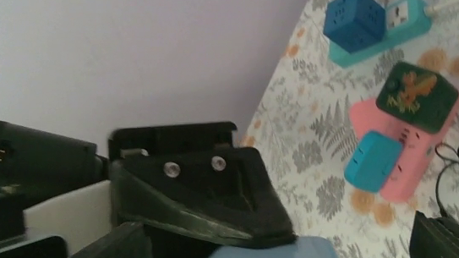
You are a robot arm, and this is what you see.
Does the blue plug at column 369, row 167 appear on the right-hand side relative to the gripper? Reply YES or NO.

YES.

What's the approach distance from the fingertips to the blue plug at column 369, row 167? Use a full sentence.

The remaining forward travel before the fingers are even with the blue plug at column 369, row 167 is 25.6 cm.

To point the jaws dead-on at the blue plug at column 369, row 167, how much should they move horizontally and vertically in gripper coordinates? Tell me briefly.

Go 8.7 cm right and 14.9 cm down.

